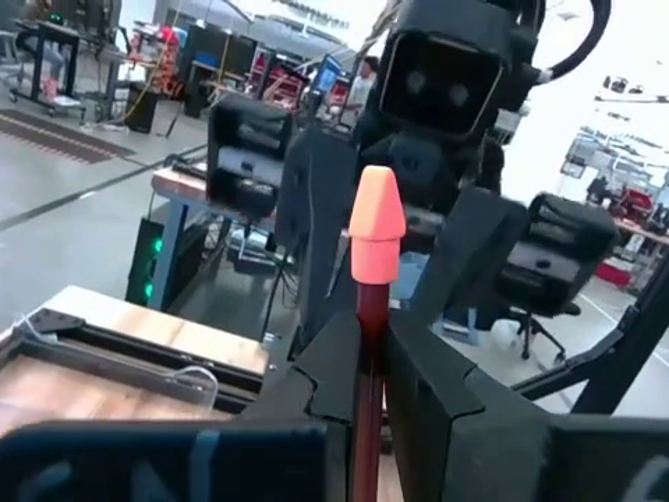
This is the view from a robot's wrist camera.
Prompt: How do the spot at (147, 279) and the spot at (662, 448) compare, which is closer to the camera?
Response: the spot at (662, 448)

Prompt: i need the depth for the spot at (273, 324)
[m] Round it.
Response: 2.3 meters

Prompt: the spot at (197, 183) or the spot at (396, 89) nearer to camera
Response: the spot at (396, 89)

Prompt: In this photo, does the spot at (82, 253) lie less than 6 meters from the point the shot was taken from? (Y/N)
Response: Y

